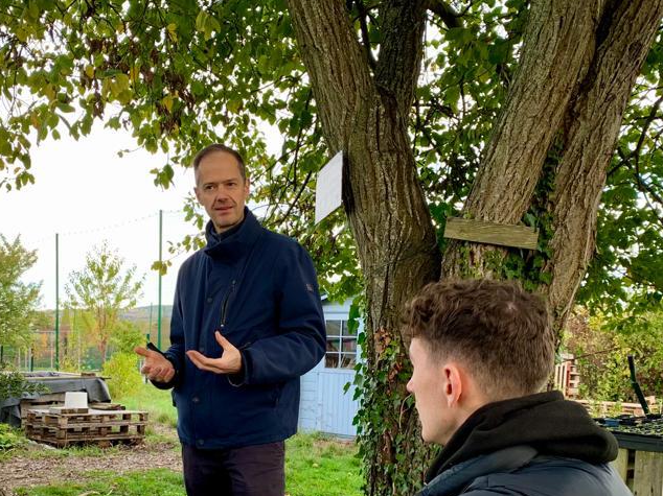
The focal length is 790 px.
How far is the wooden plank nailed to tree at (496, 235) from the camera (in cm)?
304.7
